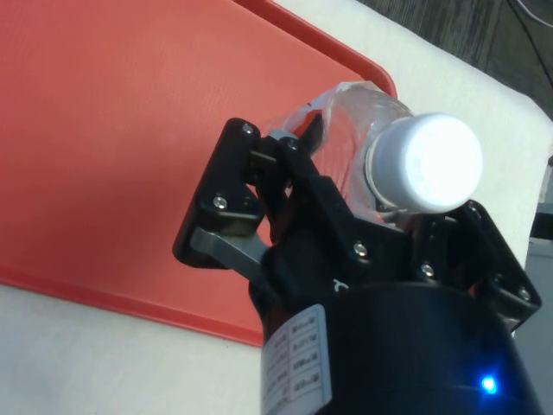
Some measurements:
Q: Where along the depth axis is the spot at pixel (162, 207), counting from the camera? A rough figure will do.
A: Roughly 39 centimeters
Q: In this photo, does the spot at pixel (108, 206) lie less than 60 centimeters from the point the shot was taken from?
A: Yes
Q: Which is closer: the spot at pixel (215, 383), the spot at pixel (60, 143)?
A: The spot at pixel (60, 143)
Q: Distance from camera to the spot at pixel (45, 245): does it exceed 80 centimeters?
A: No
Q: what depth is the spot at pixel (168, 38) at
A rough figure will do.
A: Roughly 39 centimeters
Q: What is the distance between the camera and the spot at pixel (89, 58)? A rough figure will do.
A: Roughly 36 centimeters
